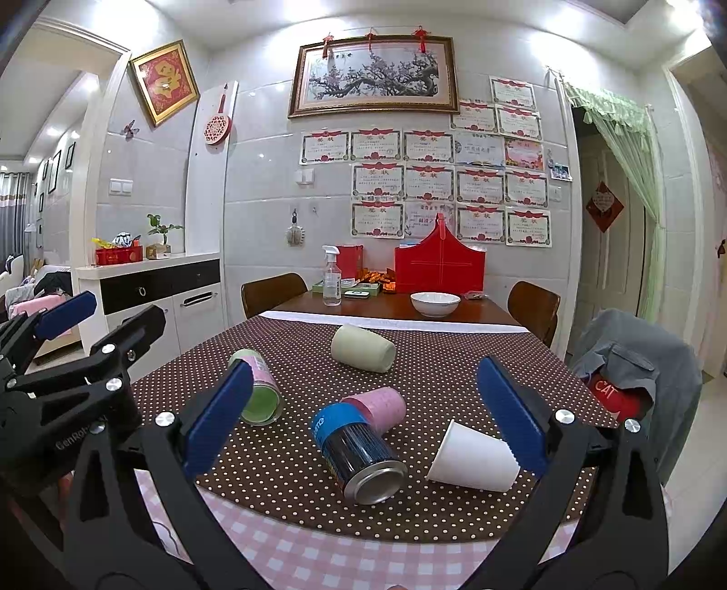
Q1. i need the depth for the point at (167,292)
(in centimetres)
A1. Its depth is about 115.2 centimetres.

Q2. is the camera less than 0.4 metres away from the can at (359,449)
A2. yes

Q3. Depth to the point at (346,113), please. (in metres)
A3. The point at (346,113) sits about 1.363 metres away.

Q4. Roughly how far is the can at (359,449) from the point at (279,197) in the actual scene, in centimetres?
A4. The distance is about 150.1 centimetres.

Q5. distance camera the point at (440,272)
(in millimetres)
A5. Estimated at 1216 millimetres.

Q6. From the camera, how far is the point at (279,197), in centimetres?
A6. Depth: 149.9 centimetres.

